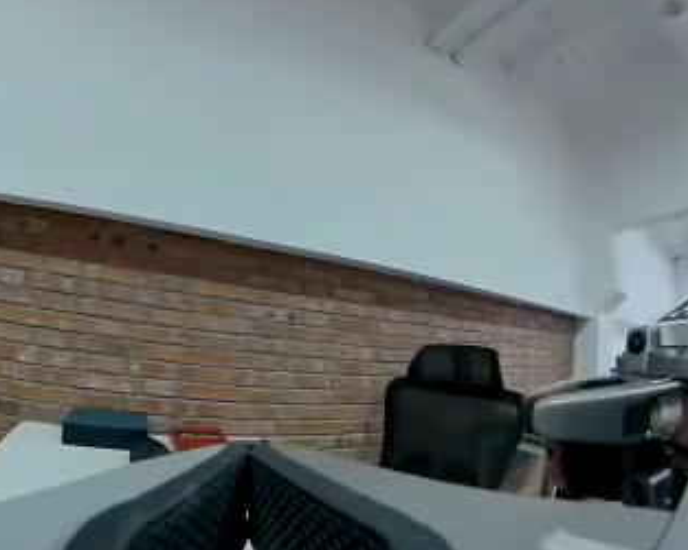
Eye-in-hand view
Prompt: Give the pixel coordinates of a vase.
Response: vase not found

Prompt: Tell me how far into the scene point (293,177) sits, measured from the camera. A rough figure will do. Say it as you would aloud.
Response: one hundred thirteen centimetres

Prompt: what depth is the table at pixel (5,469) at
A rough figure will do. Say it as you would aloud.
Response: thirty-nine centimetres

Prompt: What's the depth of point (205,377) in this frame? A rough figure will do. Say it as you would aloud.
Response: one hundred one centimetres

